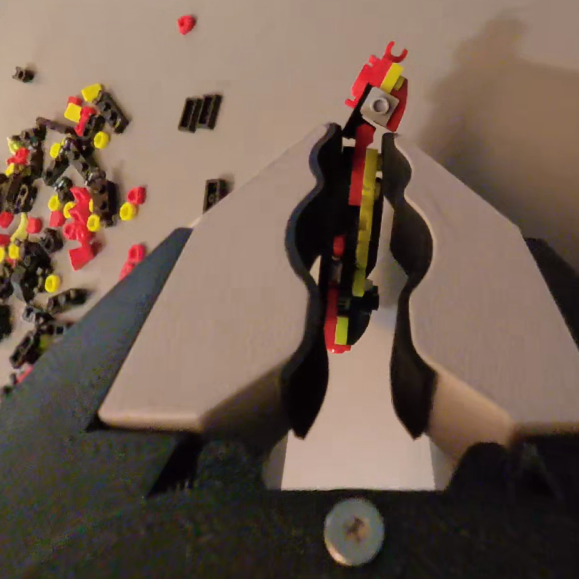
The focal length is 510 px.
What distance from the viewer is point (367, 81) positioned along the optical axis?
0.13 m

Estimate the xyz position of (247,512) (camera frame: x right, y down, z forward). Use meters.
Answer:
(-0.003, 0.021, 0.058)

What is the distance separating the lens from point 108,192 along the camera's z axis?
24.7 cm

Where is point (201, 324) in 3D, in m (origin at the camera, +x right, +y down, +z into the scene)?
(-0.012, 0.004, 0.082)

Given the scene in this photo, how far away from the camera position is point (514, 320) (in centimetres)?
7.6

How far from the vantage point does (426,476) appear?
0.529 feet

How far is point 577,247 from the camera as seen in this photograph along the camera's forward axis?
5.29 inches

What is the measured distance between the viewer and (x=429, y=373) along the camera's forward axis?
0.07m

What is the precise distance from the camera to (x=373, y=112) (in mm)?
125

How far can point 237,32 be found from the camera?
8.38 inches

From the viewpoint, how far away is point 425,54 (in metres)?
0.16
